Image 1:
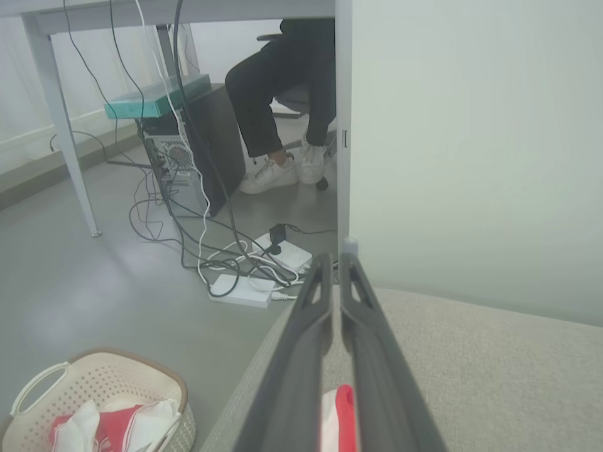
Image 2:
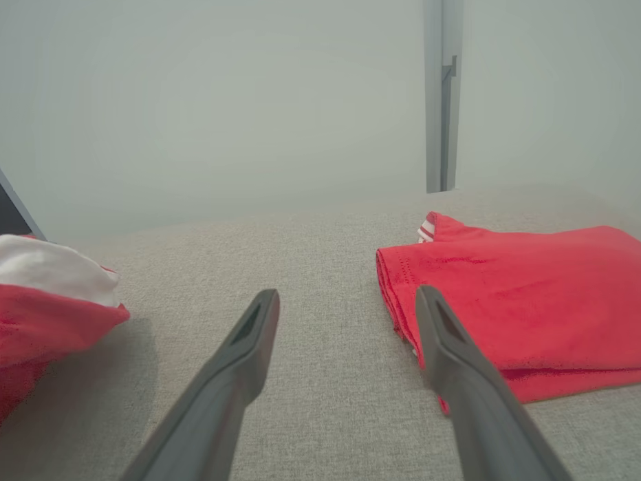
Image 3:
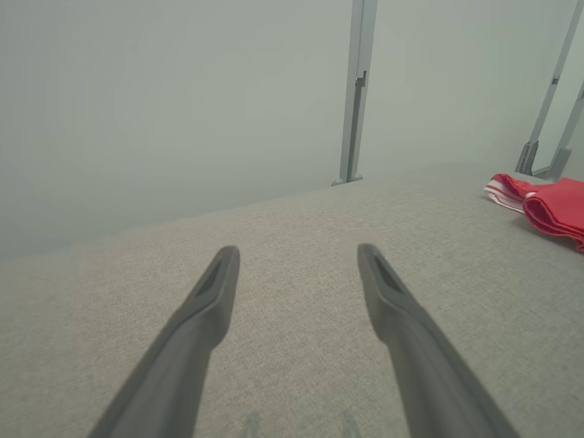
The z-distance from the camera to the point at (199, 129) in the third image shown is 2.0 feet.
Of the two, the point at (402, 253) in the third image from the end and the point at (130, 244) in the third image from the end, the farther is the point at (130, 244) in the third image from the end.
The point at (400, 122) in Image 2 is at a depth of 2.3 feet.
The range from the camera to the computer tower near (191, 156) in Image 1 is 4.0 feet.
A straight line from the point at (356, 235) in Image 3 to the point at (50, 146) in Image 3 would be 1.7 feet long.
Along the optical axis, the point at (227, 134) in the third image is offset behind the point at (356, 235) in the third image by 1.1 feet.
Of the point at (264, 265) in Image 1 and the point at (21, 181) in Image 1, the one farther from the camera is the point at (21, 181) in Image 1.
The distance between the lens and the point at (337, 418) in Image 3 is 0.5 feet.
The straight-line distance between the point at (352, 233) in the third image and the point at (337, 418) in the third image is 0.6 feet.
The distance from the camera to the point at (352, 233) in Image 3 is 1.0 feet.
